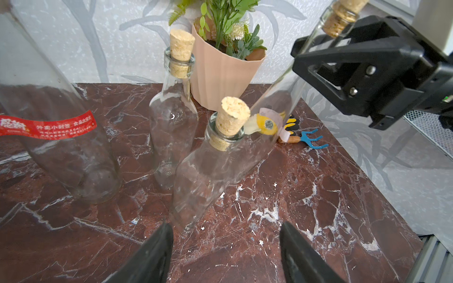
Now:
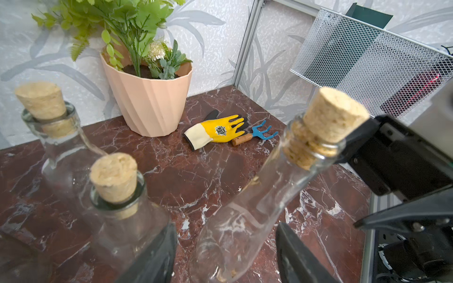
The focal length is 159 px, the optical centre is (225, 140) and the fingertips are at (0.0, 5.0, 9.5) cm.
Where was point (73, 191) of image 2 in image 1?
[168, 124]
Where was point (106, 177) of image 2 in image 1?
[232, 111]
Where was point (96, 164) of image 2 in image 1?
[225, 100]
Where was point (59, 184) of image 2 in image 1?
[161, 115]
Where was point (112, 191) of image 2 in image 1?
[233, 123]
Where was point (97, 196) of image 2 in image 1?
[213, 126]
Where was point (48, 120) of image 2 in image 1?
[179, 61]
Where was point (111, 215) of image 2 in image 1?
[215, 143]
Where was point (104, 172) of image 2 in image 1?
[230, 107]
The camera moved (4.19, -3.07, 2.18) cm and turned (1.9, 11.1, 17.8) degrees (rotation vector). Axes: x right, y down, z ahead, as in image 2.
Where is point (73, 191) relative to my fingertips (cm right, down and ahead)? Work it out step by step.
Same point in image 1: (168, 124)
Lens distortion: small
Without the rotation = (168, 124) rotated by (-1.9, -11.1, -17.8) degrees = (129, 153)
Shift in x = 129 − 73 = 56 px
Pixels from centre = 129 − 225 = -96 px
Depth = (focal length × move right − pixels from centre × move ahead) ÷ shift = (159 × 4.19 − (-96) × 2.18) ÷ 56 = (666.21 − (-209.28)) ÷ 56 = 875.49 ÷ 56 = 15.6 cm
Right of the camera ≈ -15.0 cm
Down from the camera ≈ 4.7 cm
Offset = (right, down, depth) − fingertips = (-15.0, 4.7, 15.6) − (0.0, 5.0, 9.5) = (-15.0, -0.3, 6.1) cm
Between the fingers? no
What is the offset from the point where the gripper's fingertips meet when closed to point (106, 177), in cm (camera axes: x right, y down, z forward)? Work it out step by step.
Same point in image 1: (232, 111)
Lens distortion: small
Without the rotation = (232, 111) rotated by (-1.9, -11.1, -17.8) degrees = (193, 120)
Shift in x = 193 − 106 = 87 px
Pixels from centre = 193 − 225 = -32 px
Depth = (focal length × move right − pixels from centre × move ahead) ÷ shift = (159 × 4.19 − (-32) × 2.18) ÷ 87 = (666.21 − (-69.76)) ÷ 87 = 735.97 ÷ 87 = 8.5 cm
Right of the camera ≈ -6.3 cm
Down from the camera ≈ 1.8 cm
Offset = (right, down, depth) − fingertips = (-6.3, 1.8, 8.5) − (0.0, 5.0, 9.5) = (-6.3, -3.2, -1.0) cm
Between the fingers? no
